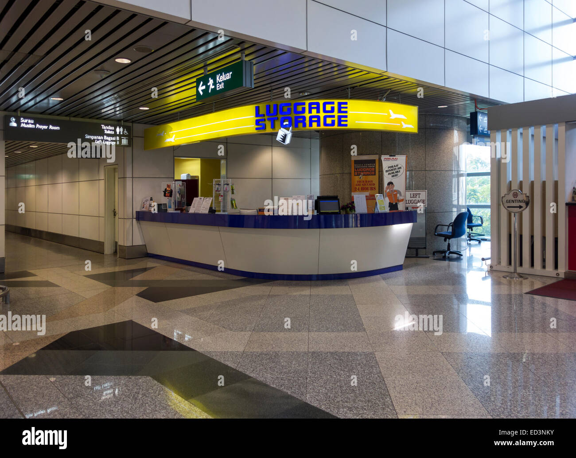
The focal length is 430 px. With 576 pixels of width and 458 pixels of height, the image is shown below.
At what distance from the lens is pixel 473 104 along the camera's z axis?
9.16 m

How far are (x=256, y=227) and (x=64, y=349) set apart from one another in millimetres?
3586

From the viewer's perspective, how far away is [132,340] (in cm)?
418

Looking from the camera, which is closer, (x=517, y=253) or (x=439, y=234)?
(x=517, y=253)

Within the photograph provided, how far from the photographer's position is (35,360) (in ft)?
12.1

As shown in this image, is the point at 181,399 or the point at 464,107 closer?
the point at 181,399

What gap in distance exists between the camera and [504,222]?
25.7 feet

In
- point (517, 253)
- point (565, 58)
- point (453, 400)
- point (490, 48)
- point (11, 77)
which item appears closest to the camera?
point (453, 400)

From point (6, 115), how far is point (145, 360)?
6.21m

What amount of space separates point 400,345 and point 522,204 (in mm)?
4568

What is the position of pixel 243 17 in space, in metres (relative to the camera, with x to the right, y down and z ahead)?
(-0.53, -2.51, 5.14)

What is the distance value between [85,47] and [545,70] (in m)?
10.5

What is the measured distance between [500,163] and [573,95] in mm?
1536

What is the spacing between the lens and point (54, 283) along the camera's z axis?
23.5 feet

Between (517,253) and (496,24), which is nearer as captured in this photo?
(517,253)

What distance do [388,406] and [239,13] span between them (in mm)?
4520

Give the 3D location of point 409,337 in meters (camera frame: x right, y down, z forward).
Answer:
(1.18, 1.05, 4.21)

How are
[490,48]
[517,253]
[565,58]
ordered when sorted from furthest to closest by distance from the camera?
[565,58] → [490,48] → [517,253]

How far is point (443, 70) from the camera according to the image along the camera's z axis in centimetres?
775

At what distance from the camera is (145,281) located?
725 cm

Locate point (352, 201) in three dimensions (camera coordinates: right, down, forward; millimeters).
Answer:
(1298, -549, 8734)

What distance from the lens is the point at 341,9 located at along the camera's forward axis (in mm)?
6152

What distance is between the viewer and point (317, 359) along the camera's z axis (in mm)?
3664
